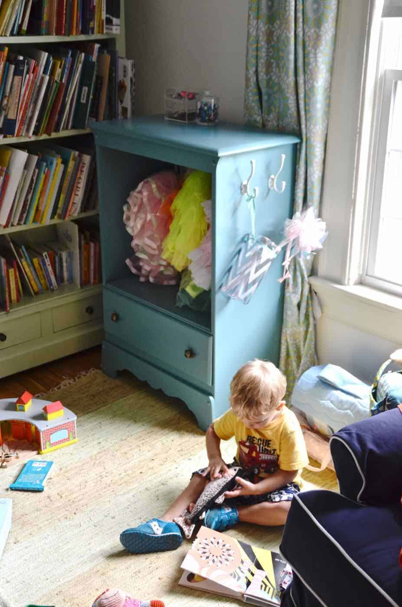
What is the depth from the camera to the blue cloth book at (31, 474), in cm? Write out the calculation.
Edges: (9, 489), (52, 461)
Actual size across the line of sight ≈ 16.7 cm
Apparent size = √((52 - 9)² + (489 - 461)²) = 51 px
Focal length ≈ 710 px
Depth = focal length × actual size / apparent size = 710 × 16.7 / 51 = 232.5 cm
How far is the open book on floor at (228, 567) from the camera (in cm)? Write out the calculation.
Edges: (186, 554), (286, 587)
Actual size across the line of sight ≈ 28.4 cm
Apparent size = √((286 - 186)² + (587 - 554)²) = 105 px
Depth = focal length × actual size / apparent size = 710 × 28.4 / 105 = 192.0 cm
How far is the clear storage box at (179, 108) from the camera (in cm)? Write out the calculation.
Edges: (164, 105), (197, 105)
Actual size across the line of sight ≈ 12.6 cm
Apparent size = 197 - 164 = 33 px
Depth = focal length × actual size / apparent size = 710 × 12.6 / 33 = 271.1 cm
